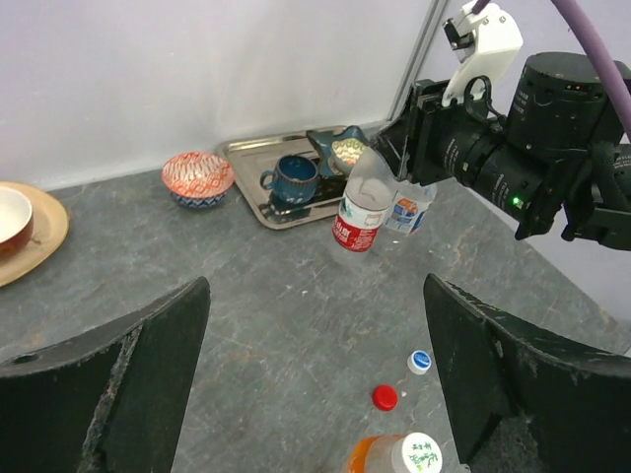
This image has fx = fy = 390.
> Depth difference? the surface at (411, 332) vs. the red label at (360, 212). In centimeters, please. Answer in a sentence.
The offset in depth of the surface at (411, 332) relative to the red label at (360, 212) is 9.9 centimetres.
> If I drew a straight line from the surface at (433, 317) to the red label at (360, 212), how long would it be in centimeters? Answer in a sentence.
The red label at (360, 212) lies at a distance from the surface at (433, 317) of about 35.8 centimetres.
> Which is the more faraway one, the surface at (140, 446) or the surface at (36, 143)? Answer in a sentence.
Comparing the surface at (36, 143) and the surface at (140, 446), the more distant object is the surface at (36, 143).
> Where along the depth axis is the surface at (605, 160), counting from the camera in centimeters? Answer in a sentence.
From where the picture was taken, the surface at (605, 160) is about 25.8 centimetres away.
> Camera distance of the surface at (433, 317) in centimeters? Answer in a sentence.
The distance from the camera to the surface at (433, 317) is 14.0 centimetres.
> From where this photo was taken, how far away is the surface at (456, 364) in centimeters? Answer in a sentence.
In camera coordinates, the surface at (456, 364) has a depth of 11.6 centimetres.
